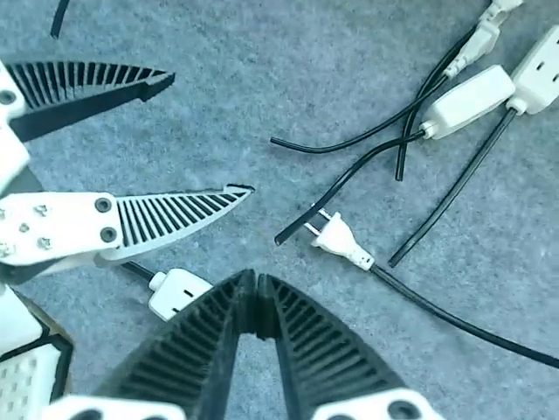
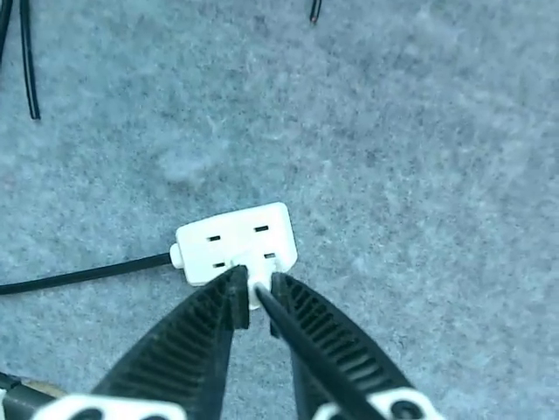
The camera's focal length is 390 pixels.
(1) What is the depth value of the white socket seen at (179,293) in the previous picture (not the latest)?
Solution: 23.1 cm
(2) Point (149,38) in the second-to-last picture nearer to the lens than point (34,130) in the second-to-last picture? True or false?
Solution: False
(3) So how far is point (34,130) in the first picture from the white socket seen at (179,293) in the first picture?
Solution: 12.0 cm
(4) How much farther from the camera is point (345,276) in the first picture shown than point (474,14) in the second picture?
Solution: 8.3 cm
